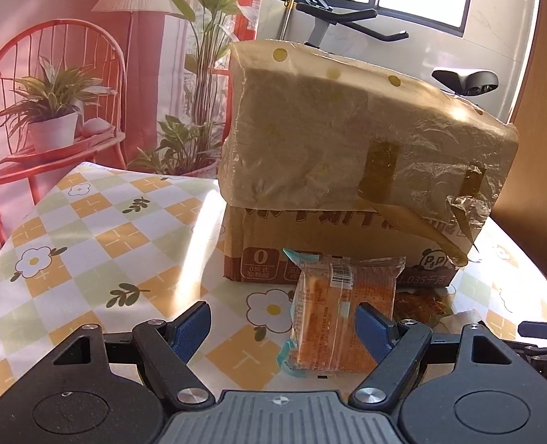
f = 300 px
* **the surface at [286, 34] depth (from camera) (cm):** 139.7
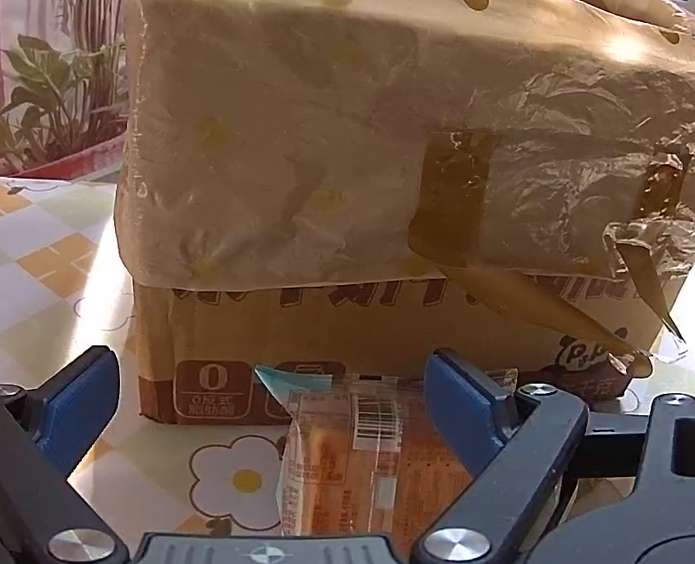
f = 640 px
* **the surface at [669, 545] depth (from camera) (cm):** 6.1
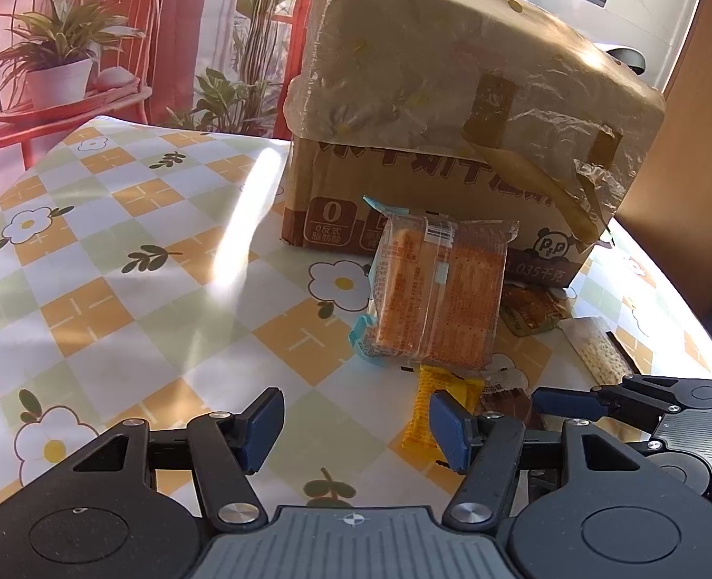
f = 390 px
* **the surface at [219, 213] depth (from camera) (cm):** 33.1
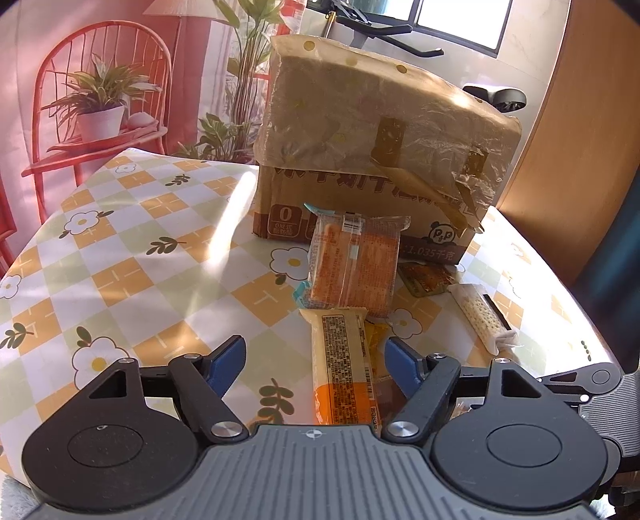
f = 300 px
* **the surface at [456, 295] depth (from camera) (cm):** 33.8
